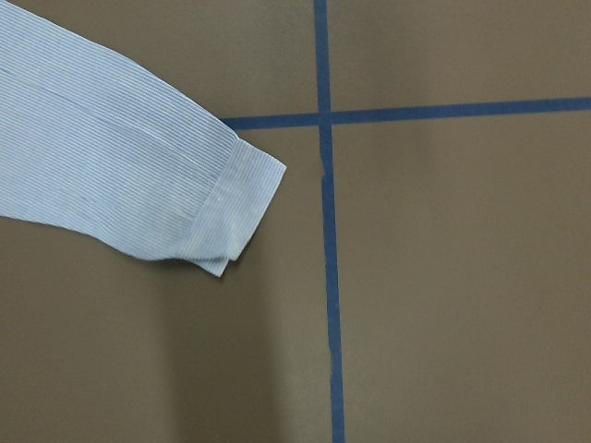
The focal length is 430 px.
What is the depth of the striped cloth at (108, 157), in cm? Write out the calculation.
Actual size ~ 13.9 cm
Endpoints: (75, 230), (148, 72)
Apparent size = sqrt((148 - 75)**2 + (230 - 72)**2) = 174 px
Depth = focal length * actual size / apparent size = 430 * 13.9 / 174 = 34.4 cm
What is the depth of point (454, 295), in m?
0.335
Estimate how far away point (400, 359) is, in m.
0.338
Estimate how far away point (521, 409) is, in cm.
33.4
